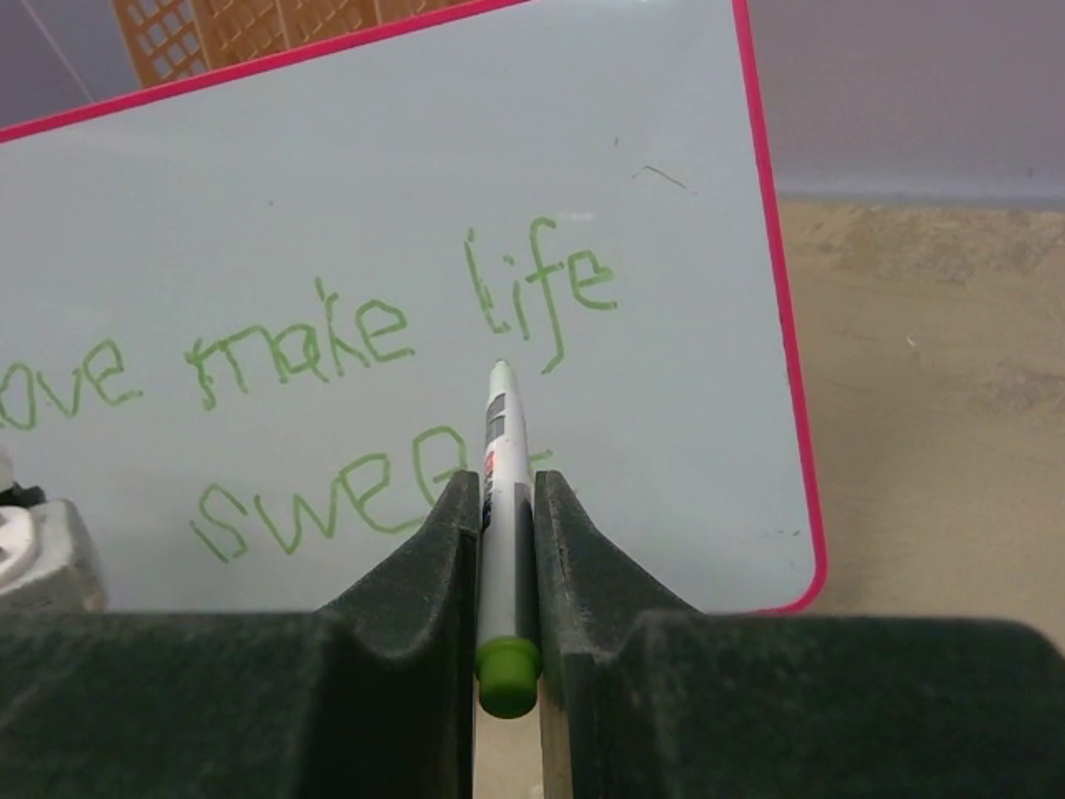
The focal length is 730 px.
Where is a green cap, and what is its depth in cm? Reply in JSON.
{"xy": [506, 658], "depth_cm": 9.7}
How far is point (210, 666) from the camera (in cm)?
3.3
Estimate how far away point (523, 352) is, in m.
0.327
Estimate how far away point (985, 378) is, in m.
0.441
